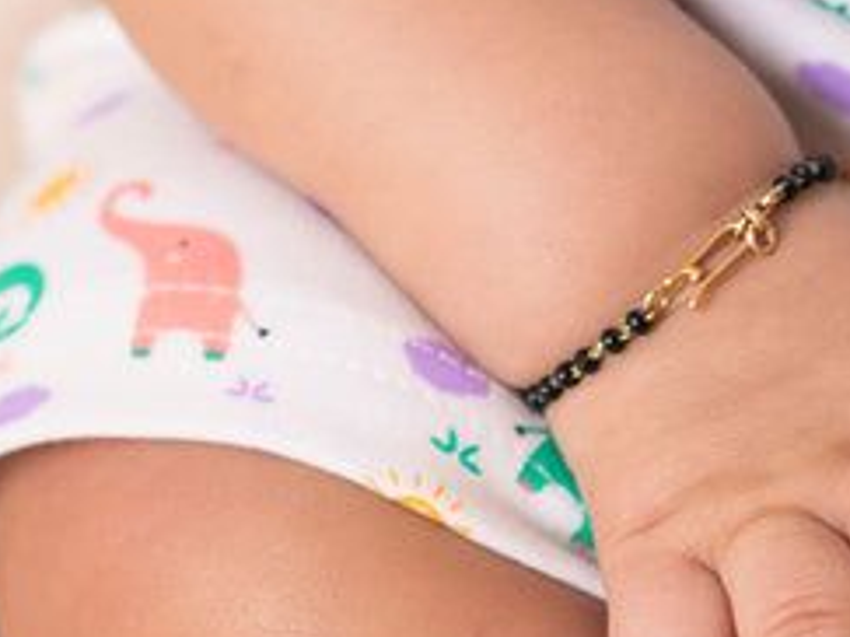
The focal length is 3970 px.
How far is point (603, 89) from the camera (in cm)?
41.7
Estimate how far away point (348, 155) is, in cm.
42.7
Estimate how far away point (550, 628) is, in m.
0.403
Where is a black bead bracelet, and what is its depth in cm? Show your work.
Position in the image: (687, 278)
Edge pixels: (526, 407), (834, 159)
Size in the image = √((834 − 526)² + (407 − 159)²) = 395 px
True size ≈ 4.1 cm
Depth = focal length × true size / size in the image = 3970 × 4.1 / 395 = 41.2 cm
